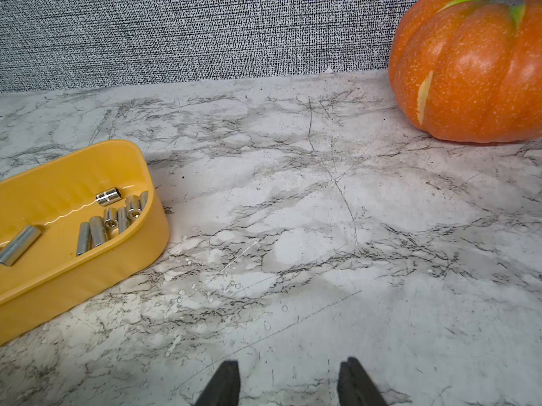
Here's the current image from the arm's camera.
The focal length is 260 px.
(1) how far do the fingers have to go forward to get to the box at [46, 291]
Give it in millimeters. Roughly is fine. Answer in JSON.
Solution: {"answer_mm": 117}
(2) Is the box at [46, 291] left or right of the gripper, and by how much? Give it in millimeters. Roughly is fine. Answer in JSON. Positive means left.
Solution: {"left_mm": 214}
